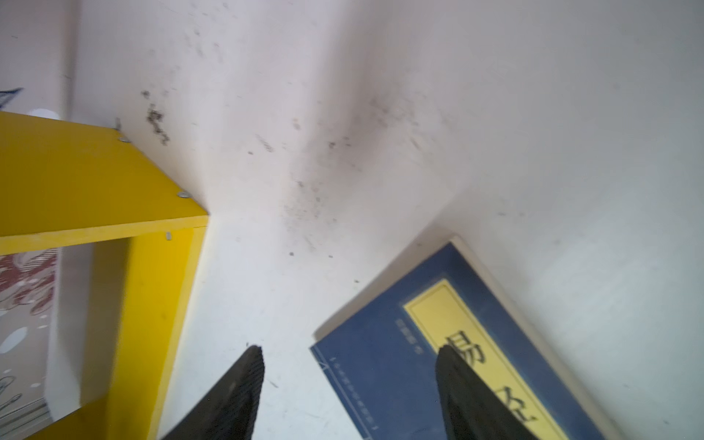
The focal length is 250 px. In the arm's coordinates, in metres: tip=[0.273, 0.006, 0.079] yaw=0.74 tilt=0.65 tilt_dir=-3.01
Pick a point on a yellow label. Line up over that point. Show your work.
Yellow label: at (446, 321)
Where the gripper would land: (397, 302)
Offset right in the picture ≈ 0.026 m
Offset up in the picture ≈ -0.004 m
Picture right, in the arm's axes = (cos(yaw), sin(yaw)) = (cos(0.74), sin(0.74)) = (0.738, 0.674)
Picture up, in the arm's axes = (-sin(yaw), cos(yaw)) = (-0.674, 0.738)
Move = offset right * picture right + offset up * picture up = 0.026 * (0.738, 0.674) + (-0.004) * (-0.674, 0.738) = (0.022, 0.015) m
New position = tip + move = (0.273, 0.006) + (0.022, 0.015) = (0.295, 0.021) m
Distance to move = sqrt(0.022^2 + 0.015^2) = 0.027 m
Lined up before moving (within 0.02 m)? 0.027 >= 0.02, so no
